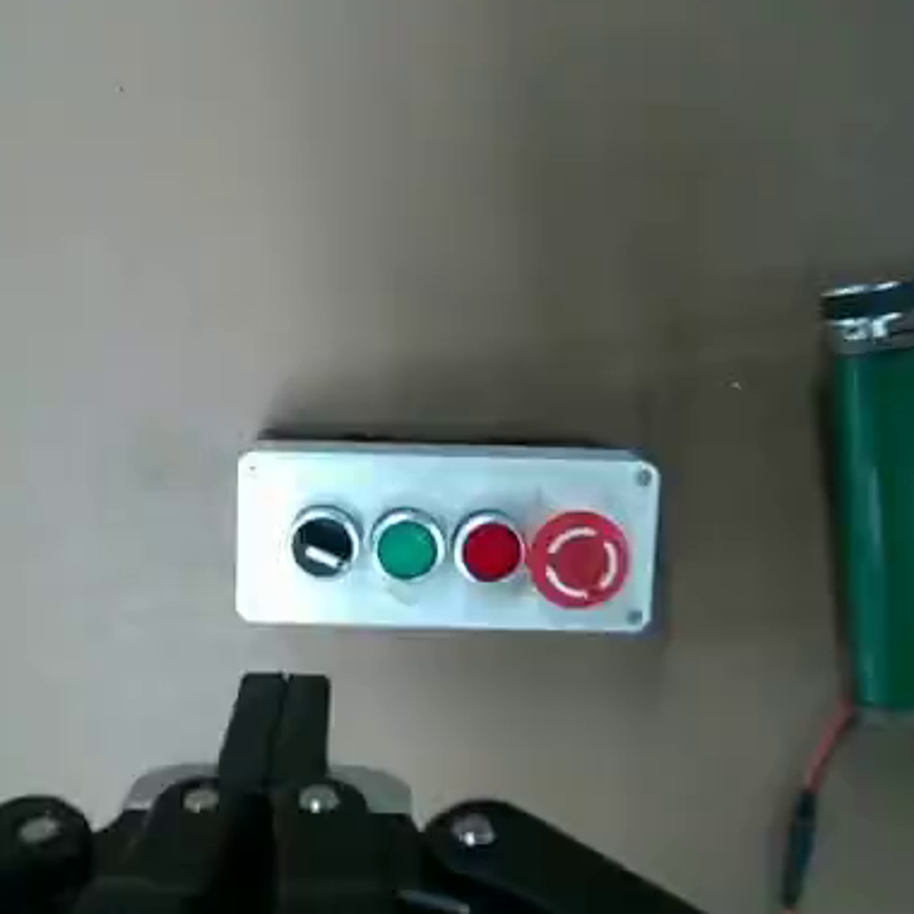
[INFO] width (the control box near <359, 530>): 73 millimeters
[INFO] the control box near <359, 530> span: 169 millimeters
